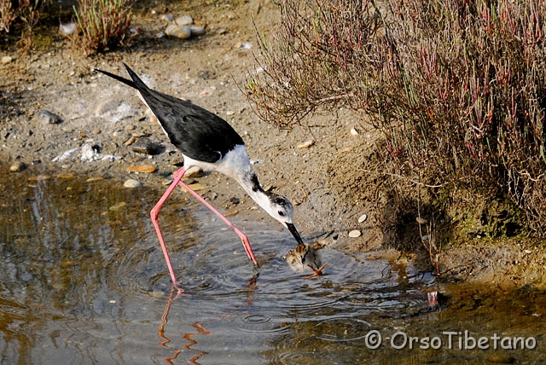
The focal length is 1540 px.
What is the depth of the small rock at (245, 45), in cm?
1500.8
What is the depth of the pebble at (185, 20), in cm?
1568.7
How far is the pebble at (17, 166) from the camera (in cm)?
1292.2
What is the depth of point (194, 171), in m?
12.586
